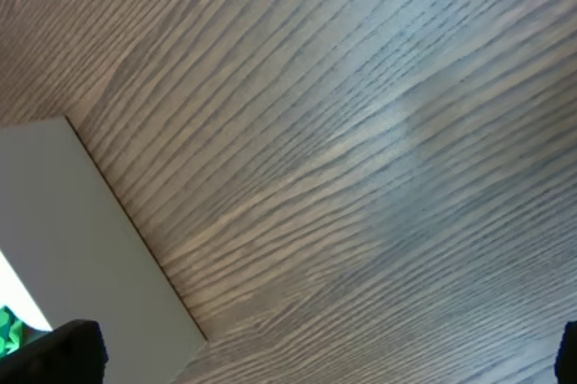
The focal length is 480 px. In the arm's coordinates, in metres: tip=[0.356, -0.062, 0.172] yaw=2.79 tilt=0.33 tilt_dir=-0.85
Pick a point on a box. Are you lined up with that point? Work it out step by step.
Box: at (78, 269)
Going straight down, the gripper lands at: (421, 152)
Error right in the picture ≈ -0.190 m
Error up in the picture ≈ -0.073 m
Picture right, in the arm's axes = (cos(yaw), sin(yaw)) = (cos(2.79), sin(2.79)) = (-0.939, 0.344)
Picture up, in the arm's axes = (-sin(yaw), cos(yaw)) = (-0.344, -0.939)
Move = error right × picture right + error up × picture up = -0.190 × (-0.939, 0.344) + (-0.073) × (-0.344, -0.939) = (0.204, 0.003) m
Target = tip + move = (0.356, -0.062) + (0.204, 0.003) = (0.560, -0.059) m
Length of the move = √(0.204² + 0.003²) = 0.204 m
Lined up (within 0.02 m)? 0.204 ≥ 0.02, so no
